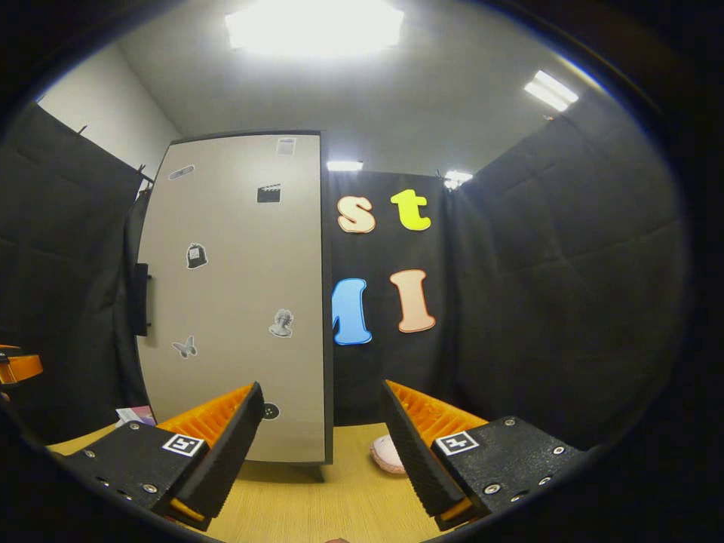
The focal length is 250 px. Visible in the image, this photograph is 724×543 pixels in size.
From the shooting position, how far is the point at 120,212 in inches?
29.25

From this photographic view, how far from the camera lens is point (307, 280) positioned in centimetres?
38.6

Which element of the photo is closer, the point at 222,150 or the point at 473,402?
the point at 222,150

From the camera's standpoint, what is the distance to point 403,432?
94 mm

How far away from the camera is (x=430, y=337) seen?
97.8cm

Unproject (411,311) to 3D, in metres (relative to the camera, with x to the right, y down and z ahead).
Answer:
(0.215, 0.189, 1.007)

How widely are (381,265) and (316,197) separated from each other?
688 millimetres

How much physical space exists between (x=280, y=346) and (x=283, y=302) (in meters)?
0.085

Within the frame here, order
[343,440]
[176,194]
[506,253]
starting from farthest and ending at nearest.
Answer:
[506,253]
[343,440]
[176,194]

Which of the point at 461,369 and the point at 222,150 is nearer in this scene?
the point at 222,150

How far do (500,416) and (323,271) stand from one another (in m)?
0.910

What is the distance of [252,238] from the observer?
0.369m

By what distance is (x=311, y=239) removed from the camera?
1.300 feet

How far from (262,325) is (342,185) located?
1.049m

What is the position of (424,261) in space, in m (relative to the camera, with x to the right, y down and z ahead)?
(0.290, -0.053, 1.095)

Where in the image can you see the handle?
(140,299)

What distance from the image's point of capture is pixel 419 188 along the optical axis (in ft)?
4.119

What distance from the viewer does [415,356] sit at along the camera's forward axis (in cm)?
94.9

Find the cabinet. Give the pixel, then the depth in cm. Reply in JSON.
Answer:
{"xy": [237, 302], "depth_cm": 35.2}
